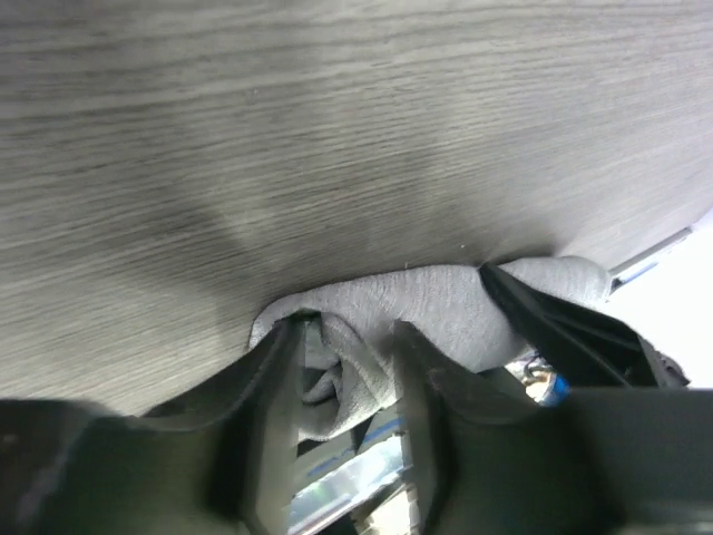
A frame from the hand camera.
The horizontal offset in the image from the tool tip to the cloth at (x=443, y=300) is 41 mm right.
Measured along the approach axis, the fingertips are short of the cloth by 29 mm.
